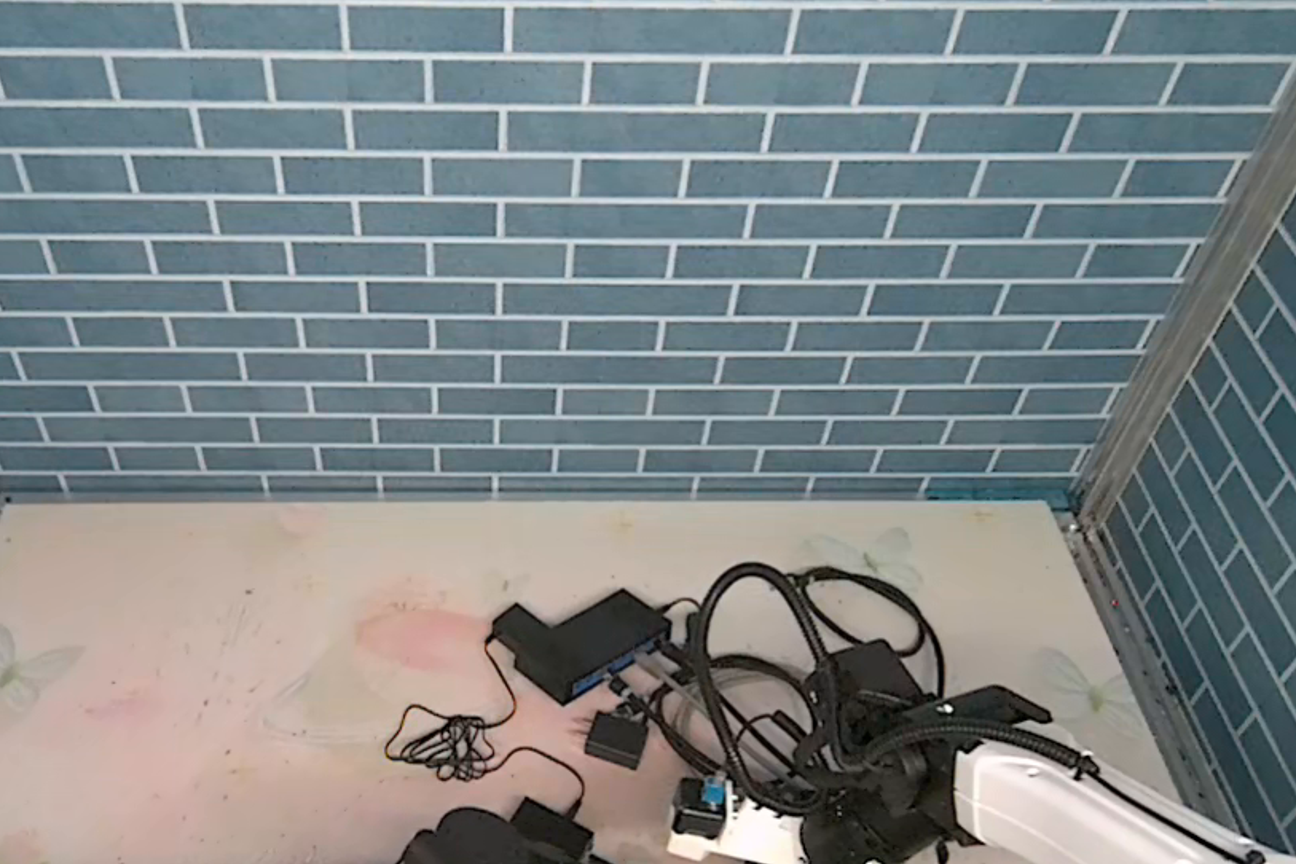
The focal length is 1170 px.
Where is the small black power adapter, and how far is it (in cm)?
(616, 737), 103.7 cm
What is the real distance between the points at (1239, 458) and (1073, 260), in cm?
23.0
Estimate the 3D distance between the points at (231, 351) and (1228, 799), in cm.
101.7
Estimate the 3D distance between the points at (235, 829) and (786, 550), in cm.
62.4
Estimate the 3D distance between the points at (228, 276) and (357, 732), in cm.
43.2
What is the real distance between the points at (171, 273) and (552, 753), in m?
0.56
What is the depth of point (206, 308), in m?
1.10
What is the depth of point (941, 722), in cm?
65.6
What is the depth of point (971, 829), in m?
0.64
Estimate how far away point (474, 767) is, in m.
1.03
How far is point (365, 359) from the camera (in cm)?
114.4
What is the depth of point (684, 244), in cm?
104.8
